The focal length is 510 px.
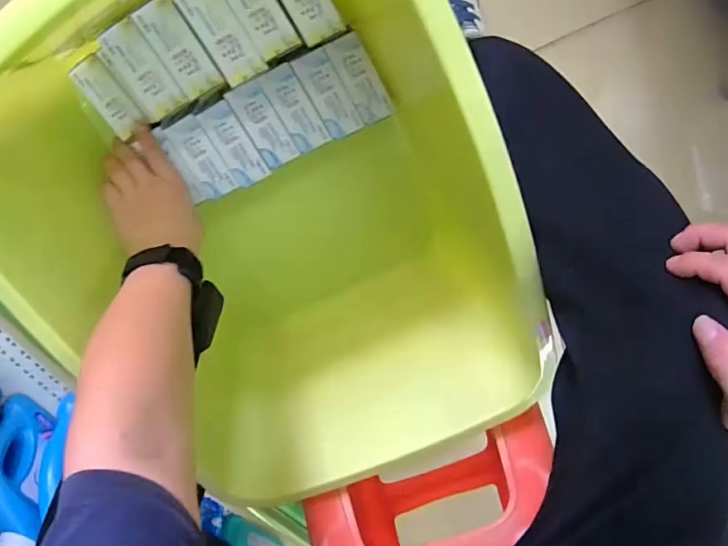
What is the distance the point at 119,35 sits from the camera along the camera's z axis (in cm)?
36.0

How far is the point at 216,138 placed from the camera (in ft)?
1.610

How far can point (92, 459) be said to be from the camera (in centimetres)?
22.6

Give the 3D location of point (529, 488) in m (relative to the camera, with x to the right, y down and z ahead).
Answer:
(0.177, 0.217, 0.473)

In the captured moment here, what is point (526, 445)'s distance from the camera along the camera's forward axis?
0.509 m

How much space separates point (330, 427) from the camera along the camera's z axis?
0.555 meters

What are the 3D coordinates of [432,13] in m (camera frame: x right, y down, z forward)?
(0.043, -0.149, 0.266)

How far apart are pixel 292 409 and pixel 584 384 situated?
0.371 m

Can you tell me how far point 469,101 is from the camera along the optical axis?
29.8cm

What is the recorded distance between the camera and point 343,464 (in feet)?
1.690

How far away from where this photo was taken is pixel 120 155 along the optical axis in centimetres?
47.3

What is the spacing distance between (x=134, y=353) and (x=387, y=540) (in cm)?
61.2

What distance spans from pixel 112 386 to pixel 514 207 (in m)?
0.286

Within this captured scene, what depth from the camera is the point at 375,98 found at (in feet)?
1.628

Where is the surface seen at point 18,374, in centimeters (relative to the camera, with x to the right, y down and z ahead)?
(-42.6, 12.2, 51.7)
